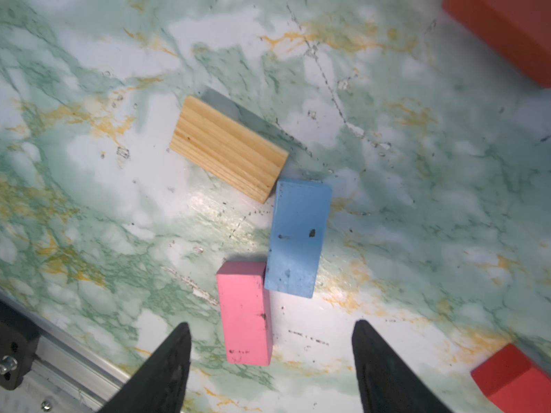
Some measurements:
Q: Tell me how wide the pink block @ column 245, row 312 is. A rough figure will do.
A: I'd put it at 3cm.
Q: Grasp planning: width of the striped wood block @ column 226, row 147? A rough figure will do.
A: Approximately 3cm.
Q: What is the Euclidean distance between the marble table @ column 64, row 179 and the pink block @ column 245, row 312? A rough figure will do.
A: Roughly 15cm in a straight line.
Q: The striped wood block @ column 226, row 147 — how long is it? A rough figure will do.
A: Roughly 6cm at its longest.
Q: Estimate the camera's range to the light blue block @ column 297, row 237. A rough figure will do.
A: Estimated at 13cm.
